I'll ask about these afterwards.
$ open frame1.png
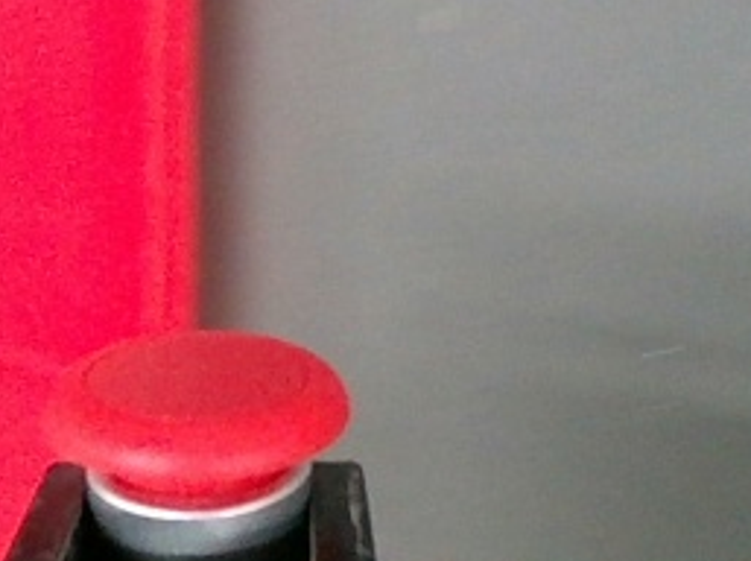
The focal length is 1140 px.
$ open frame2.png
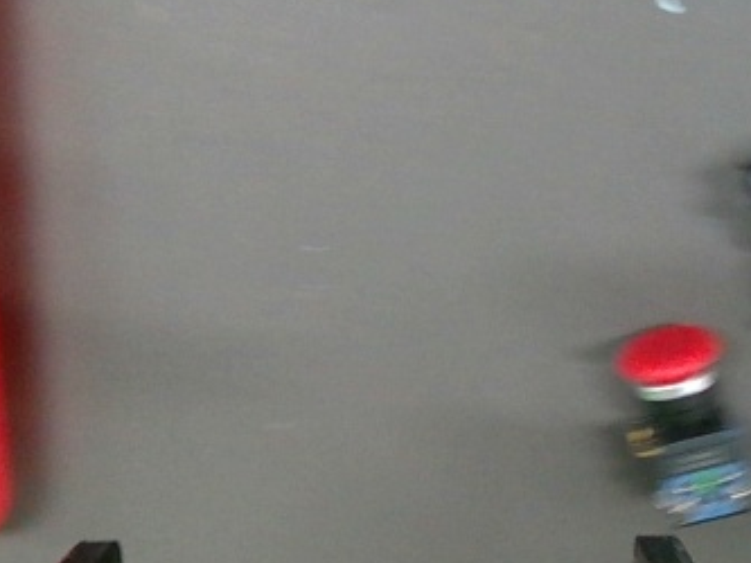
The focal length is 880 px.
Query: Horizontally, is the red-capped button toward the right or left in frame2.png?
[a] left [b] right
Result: b
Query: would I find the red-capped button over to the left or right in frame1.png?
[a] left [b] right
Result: a
